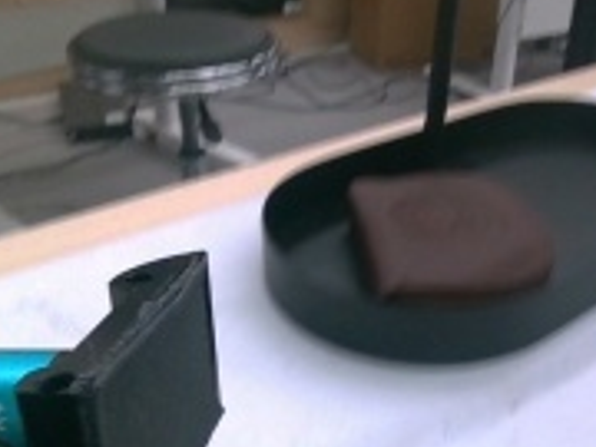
the point at <329, 44> depth: 3.02m
distance from the point at <306, 34> to the point at <286, 18>: 0.10m
nearer of the point at <342, 41> and the point at <326, 193>: the point at <326, 193>
